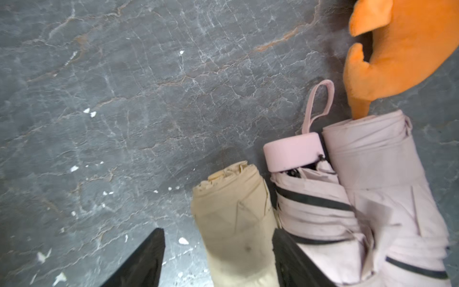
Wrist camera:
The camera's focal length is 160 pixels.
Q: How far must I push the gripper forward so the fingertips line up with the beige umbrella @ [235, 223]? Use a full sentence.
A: For the fingertips to be even with the beige umbrella @ [235, 223], the arm must advance 0.011 metres.
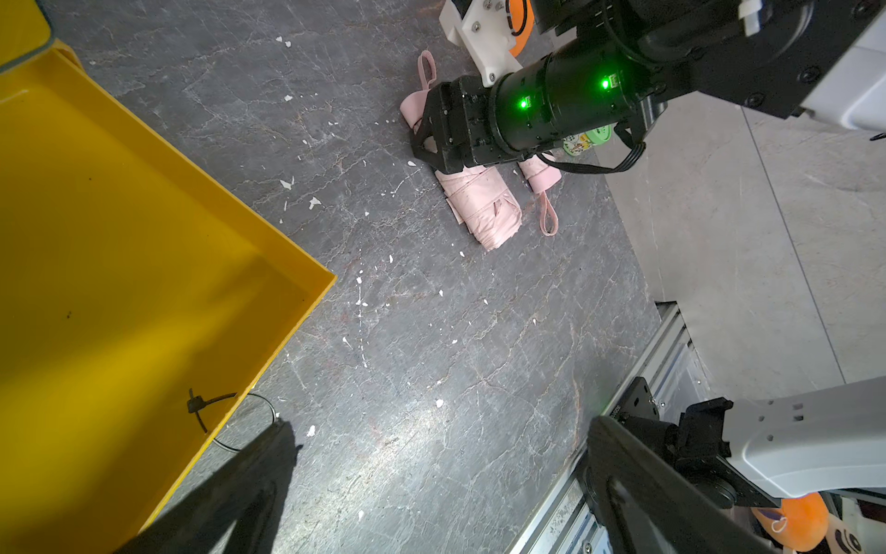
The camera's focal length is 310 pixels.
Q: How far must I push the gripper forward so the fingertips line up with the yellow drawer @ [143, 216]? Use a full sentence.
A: For the fingertips to be even with the yellow drawer @ [143, 216], the arm must advance 0.127 metres.
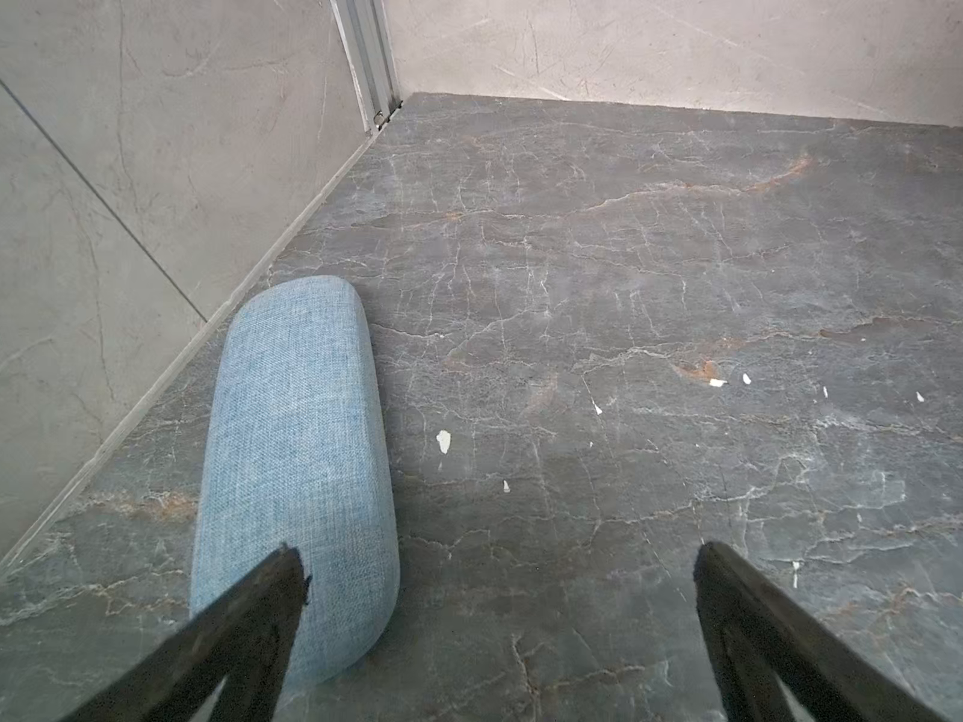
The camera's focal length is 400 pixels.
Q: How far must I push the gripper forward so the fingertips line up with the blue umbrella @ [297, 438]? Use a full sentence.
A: For the fingertips to be even with the blue umbrella @ [297, 438], the arm must advance 0.053 metres.
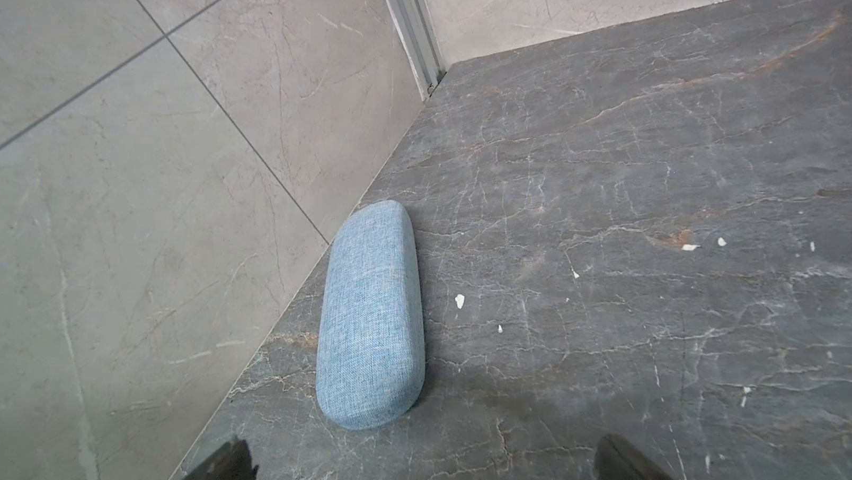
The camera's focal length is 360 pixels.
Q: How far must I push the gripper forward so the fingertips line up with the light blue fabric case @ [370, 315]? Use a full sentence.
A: For the fingertips to be even with the light blue fabric case @ [370, 315], the arm must advance 0.105 metres.
